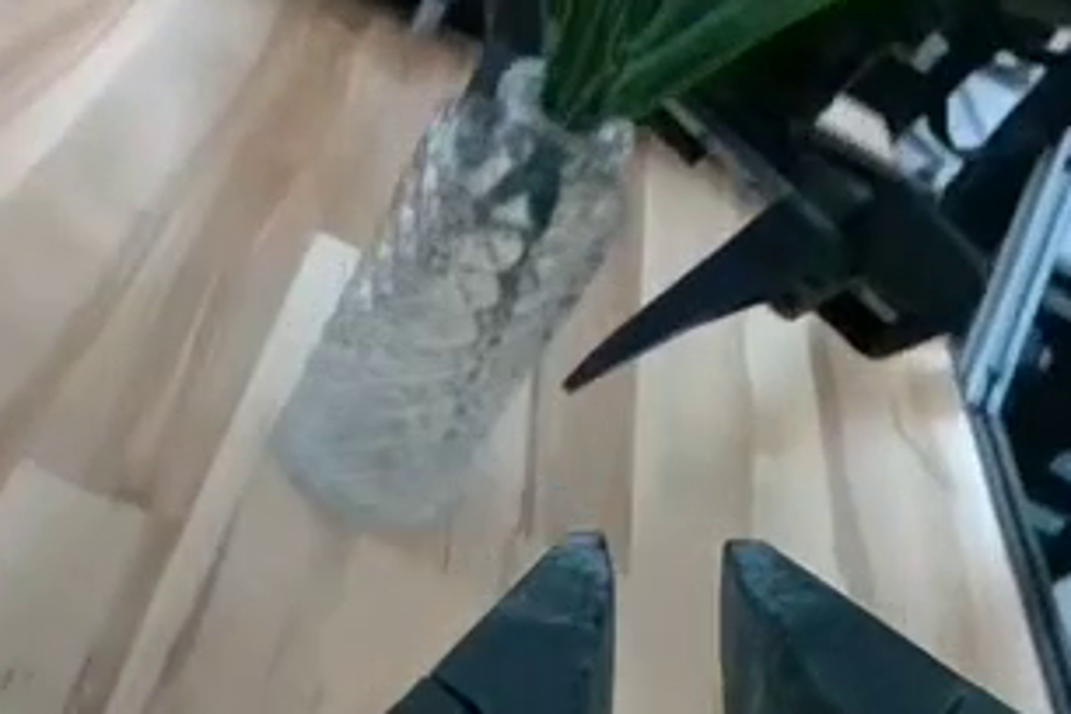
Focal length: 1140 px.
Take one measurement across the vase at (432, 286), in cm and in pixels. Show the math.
True size ≈ 5.0 cm
Edge pixels: (369, 252), (542, 345)
Size in the image = sqrt((542 - 369)^2 + (345 - 252)^2) = 196 px
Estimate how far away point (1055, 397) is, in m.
0.70
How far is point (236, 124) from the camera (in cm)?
43.2
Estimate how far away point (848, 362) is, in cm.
54.2
